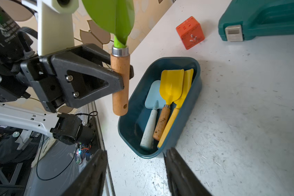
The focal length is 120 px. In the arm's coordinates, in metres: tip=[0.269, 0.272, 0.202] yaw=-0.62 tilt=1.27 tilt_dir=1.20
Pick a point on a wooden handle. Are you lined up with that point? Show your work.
Wooden handle: pixel (161, 123)
Where the gripper would land if it went straight down: (201, 181)
Offset right in the picture: about -0.046 m
Offset up in the picture: about 0.109 m
Picture right, in the arm's axes = (cos(yaw), sin(yaw)) = (cos(-0.62), sin(-0.62)) = (0.814, -0.581)
Picture up, in the arm's axes = (-sin(yaw), cos(yaw)) = (0.581, 0.814)
Move = offset right * picture right + offset up * picture up = -0.046 * (0.814, -0.581) + 0.109 * (0.581, 0.814) = (0.026, 0.115) m
Target = tip + move = (0.269, 0.272) + (0.026, 0.115) = (0.295, 0.387) m
Length of the move = sqrt(0.026^2 + 0.115^2) = 0.118 m
Lined up (within 0.02 m)? 0.118 >= 0.02, so no
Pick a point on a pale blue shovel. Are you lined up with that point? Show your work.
Pale blue shovel: pixel (154, 95)
Where the gripper would land if it went straight down: (201, 181)
Offset right in the picture: about -0.060 m
Offset up in the picture: about 0.196 m
Picture right, in the arm's axes = (cos(yaw), sin(yaw)) = (cos(-0.62), sin(-0.62)) = (0.814, -0.581)
Picture up, in the arm's axes = (-sin(yaw), cos(yaw)) = (0.581, 0.814)
Move = offset right * picture right + offset up * picture up = -0.060 * (0.814, -0.581) + 0.196 * (0.581, 0.814) = (0.065, 0.194) m
Target = tip + move = (0.269, 0.272) + (0.065, 0.194) = (0.334, 0.466) m
Length of the move = sqrt(0.065^2 + 0.194^2) = 0.205 m
Lined up (within 0.02 m)? 0.205 >= 0.02, so no
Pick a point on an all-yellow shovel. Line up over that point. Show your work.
All-yellow shovel: pixel (187, 81)
Where the gripper would land if it went straight down: (201, 181)
Offset right in the picture: about 0.040 m, ignoring height (the point only appears left of the landing spot because of the viewpoint)
Offset up in the picture: about 0.187 m
Picture right, in the arm's axes = (cos(yaw), sin(yaw)) = (cos(-0.62), sin(-0.62)) = (0.814, -0.581)
Picture up, in the arm's axes = (-sin(yaw), cos(yaw)) = (0.581, 0.814)
Move = offset right * picture right + offset up * picture up = 0.040 * (0.814, -0.581) + 0.187 * (0.581, 0.814) = (0.141, 0.129) m
Target = tip + move = (0.269, 0.272) + (0.141, 0.129) = (0.410, 0.401) m
Length of the move = sqrt(0.141^2 + 0.129^2) = 0.191 m
Lined up already (within 0.02 m)? 0.191 >= 0.02, so no
